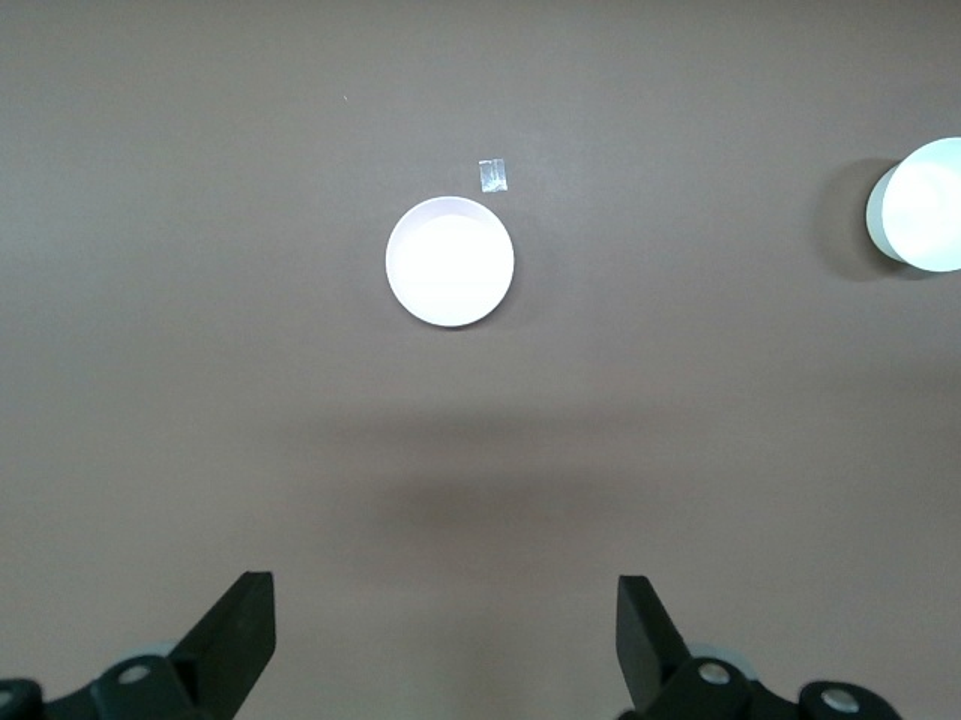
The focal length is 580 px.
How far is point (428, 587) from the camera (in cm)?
63.5
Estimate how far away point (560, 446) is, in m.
0.61
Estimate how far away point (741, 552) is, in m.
0.62
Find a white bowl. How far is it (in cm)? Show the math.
Pixel: (925, 206)
Edge pixels: (912, 152), (912, 267)
Size in pixels = 267 - 152 = 115 px
True size ≈ 10.4 cm
Depth = focal length * true size / size in pixels = 580 * 10.4 / 115 = 52.5 cm
